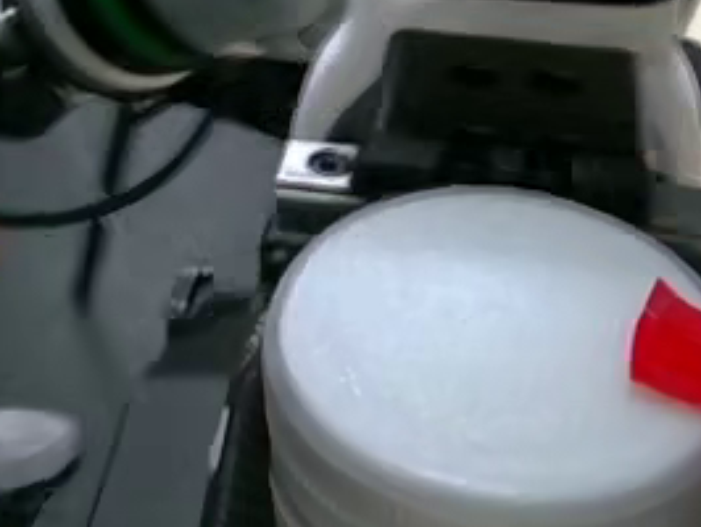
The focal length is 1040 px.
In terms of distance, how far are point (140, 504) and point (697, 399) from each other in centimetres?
4.0

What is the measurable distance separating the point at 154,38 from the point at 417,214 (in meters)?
0.20

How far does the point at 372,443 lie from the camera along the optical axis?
0.234ft

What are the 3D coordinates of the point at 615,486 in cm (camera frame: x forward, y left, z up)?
(7.2, -1.9, -1.6)

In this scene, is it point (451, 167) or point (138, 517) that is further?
point (451, 167)

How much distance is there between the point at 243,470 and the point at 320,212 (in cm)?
5.7

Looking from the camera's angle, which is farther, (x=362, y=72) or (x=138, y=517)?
(x=362, y=72)

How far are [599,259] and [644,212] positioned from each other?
3.2cm

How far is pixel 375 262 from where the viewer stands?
0.09 meters

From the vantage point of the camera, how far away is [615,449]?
7.3cm

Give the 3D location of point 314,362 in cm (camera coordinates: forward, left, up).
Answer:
(7.7, 0.3, -0.7)

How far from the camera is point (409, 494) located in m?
0.07

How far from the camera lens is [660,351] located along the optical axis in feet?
0.25

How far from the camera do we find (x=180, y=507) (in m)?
0.06

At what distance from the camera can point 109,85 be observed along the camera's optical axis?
303 mm

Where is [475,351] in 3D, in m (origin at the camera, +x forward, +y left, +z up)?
(0.078, -0.009, -0.007)

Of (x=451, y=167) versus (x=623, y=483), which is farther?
(x=451, y=167)

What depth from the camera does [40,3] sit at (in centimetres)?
28.2

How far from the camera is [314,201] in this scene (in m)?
0.12
